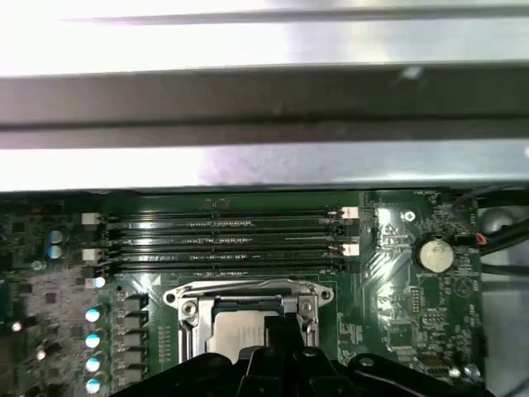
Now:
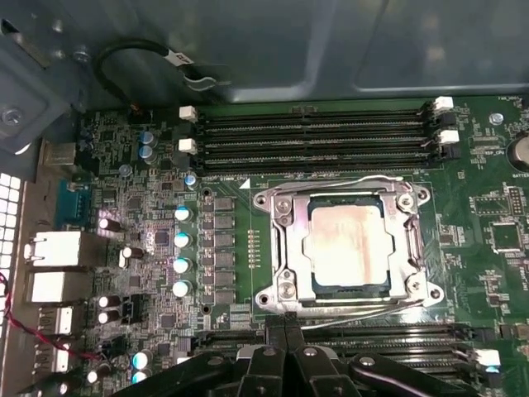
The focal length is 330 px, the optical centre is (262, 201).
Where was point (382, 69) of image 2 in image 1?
hidden
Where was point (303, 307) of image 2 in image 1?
out of view
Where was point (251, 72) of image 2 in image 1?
hidden
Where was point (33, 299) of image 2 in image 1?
out of view
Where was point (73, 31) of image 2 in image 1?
out of view
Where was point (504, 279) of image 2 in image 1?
hidden
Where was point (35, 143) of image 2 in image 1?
out of view
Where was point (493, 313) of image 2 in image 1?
out of view
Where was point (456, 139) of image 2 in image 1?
[357, 253]
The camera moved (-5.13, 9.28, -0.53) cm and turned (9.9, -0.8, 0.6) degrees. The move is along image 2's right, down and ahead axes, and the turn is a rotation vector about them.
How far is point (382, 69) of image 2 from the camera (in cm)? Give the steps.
Same point in image 1: hidden, so can't triangulate
Estimated depth ≈ 17.9 cm
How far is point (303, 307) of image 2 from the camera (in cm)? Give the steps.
Same point in image 1: out of view, so can't triangulate
Estimated depth ≈ 17.8 cm
